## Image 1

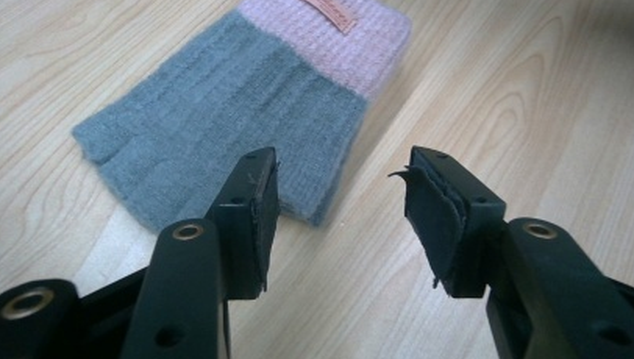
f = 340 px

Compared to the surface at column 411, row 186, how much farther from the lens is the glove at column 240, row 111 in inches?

~2.0 in

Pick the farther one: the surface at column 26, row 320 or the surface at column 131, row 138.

The surface at column 131, row 138

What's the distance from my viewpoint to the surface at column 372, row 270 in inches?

~6.2 in

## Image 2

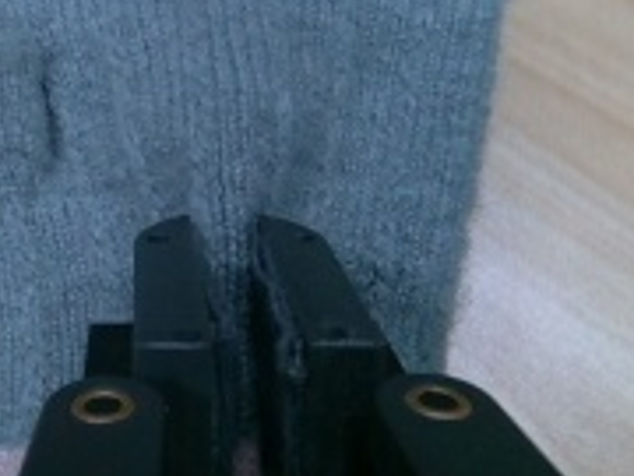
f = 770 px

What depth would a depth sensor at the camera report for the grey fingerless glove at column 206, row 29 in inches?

~4.2 in

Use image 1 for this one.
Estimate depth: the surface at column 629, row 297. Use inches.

~2.4 in

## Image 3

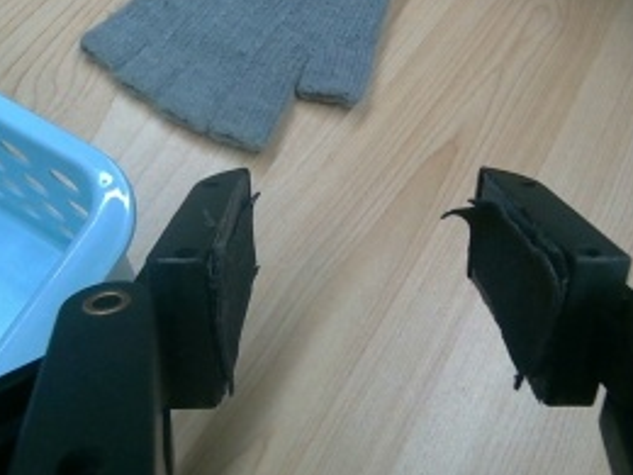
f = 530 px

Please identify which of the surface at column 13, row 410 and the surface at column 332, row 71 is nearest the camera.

The surface at column 13, row 410

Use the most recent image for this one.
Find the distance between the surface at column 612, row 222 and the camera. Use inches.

~8.9 in

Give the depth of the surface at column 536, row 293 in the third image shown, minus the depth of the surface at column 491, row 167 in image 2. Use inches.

-3.8 in

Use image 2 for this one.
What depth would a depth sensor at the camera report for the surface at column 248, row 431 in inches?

~3.8 in

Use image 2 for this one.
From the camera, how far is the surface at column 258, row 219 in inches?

~4.0 in

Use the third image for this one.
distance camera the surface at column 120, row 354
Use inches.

~2.6 in

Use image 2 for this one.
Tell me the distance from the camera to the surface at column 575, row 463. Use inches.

~6.6 in

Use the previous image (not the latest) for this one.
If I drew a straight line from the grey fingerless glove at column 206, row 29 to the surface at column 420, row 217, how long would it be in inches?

~1.6 in

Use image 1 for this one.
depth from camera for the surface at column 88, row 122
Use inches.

~6.6 in

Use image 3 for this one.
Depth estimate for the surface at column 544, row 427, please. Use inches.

~7.4 in

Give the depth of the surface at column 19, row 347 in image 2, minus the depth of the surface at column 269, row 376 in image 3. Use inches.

-3.2 in

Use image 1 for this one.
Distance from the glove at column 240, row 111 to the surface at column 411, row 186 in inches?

~3.6 in

